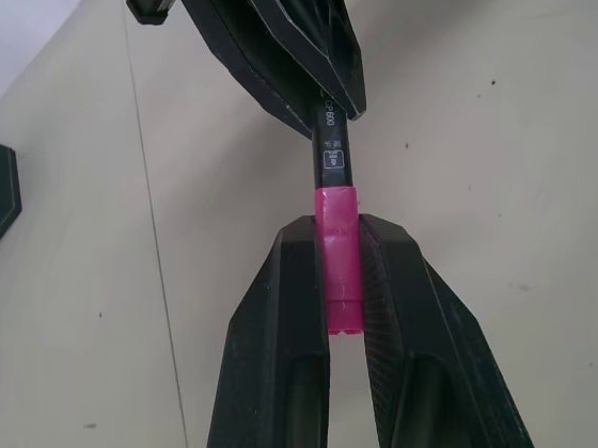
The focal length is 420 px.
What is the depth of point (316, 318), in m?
0.063
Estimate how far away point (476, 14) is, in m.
0.190
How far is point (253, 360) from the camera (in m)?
0.061
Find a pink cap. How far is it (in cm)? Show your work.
Position in the image: (335, 202)
Endpoints: (334, 186), (346, 333)
Size in the image = sqrt((346 - 334)^2 + (333 - 186)^2) = 147 px
Actual size: about 3.2 cm
Distance from the camera = focal length * actual size / size in the image = 420 * 3.2 / 147 = 9.1 cm
